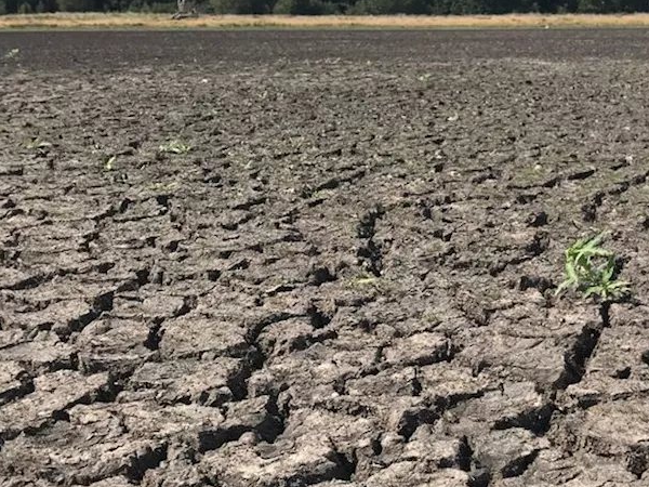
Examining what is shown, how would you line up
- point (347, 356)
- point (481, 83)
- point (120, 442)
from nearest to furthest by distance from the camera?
point (120, 442) → point (347, 356) → point (481, 83)

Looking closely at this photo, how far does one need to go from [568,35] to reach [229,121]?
25.2 metres

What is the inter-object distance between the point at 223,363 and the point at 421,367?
0.73 metres

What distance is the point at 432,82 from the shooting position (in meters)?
16.7

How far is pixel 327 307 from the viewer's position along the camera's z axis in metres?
4.85

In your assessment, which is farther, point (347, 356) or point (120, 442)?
point (347, 356)

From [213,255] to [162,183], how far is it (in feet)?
7.73

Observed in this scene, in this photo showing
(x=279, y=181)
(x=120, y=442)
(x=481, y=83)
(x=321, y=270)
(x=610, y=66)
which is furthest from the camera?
(x=610, y=66)

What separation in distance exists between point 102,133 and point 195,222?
15.6 ft

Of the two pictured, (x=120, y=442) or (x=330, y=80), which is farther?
(x=330, y=80)

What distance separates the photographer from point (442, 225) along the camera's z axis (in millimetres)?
6443

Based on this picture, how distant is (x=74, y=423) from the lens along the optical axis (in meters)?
3.67

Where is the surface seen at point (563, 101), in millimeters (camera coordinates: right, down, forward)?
(2852, -1703, 13338)

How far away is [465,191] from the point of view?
749 centimetres

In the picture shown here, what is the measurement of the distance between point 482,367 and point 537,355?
9.1 inches

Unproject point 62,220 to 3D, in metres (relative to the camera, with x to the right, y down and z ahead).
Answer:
(-1.56, -0.14, 6.86)

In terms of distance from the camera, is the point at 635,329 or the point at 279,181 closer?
the point at 635,329

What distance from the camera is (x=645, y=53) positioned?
943 inches

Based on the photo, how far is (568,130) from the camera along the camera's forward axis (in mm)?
10436

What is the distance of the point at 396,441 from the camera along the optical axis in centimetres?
340

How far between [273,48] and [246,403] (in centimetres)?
2501

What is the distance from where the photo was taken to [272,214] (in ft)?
22.5

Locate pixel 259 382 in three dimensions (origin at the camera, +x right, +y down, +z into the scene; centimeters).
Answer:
(-23, 49, 397)
